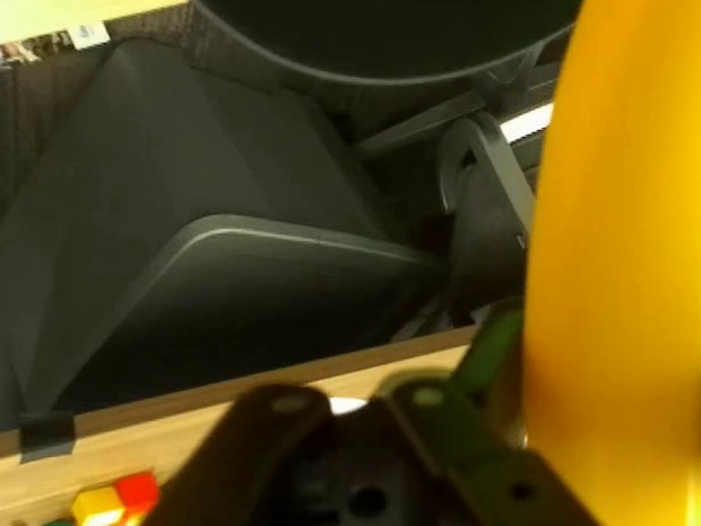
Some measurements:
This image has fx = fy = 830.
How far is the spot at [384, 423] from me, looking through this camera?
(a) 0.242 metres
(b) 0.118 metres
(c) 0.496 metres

(b) 0.118 metres

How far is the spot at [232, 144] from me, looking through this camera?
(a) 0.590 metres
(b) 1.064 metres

(b) 1.064 metres

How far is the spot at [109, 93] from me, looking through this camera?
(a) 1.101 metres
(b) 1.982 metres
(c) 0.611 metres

(a) 1.101 metres

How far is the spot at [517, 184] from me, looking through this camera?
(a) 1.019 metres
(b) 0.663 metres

(a) 1.019 metres

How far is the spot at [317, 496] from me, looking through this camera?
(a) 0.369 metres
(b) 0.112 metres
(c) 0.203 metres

(b) 0.112 metres

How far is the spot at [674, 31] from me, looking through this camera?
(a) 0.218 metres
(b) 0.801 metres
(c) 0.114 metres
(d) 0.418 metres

(c) 0.114 metres

